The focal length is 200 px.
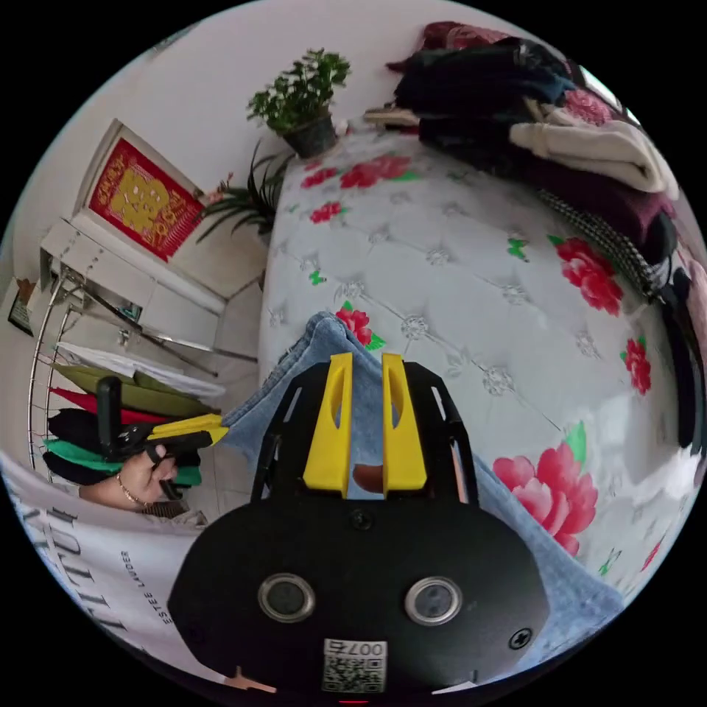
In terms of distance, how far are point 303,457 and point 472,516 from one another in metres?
0.057

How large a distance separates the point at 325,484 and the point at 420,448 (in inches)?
1.37

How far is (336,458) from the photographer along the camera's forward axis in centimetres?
6.6

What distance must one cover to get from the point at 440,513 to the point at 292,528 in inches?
1.55

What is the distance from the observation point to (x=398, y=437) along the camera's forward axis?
7.2cm

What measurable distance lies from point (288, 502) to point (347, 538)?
0.063 ft

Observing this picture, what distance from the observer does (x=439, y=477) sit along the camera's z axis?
5.8cm

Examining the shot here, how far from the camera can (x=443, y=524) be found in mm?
41

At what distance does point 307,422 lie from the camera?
3.11 inches

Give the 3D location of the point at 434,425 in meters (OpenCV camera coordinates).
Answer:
(0.032, 0.025, 0.075)

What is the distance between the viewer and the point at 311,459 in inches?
2.59

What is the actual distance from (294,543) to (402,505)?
1.17 inches

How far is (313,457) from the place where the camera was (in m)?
0.066

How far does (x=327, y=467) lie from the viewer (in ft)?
0.208

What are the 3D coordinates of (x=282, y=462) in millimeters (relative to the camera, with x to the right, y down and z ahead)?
(-25, 35, 65)

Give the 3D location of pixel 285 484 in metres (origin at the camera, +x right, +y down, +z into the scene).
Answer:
(-0.022, 0.040, 0.058)

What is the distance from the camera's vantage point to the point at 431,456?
6.5cm
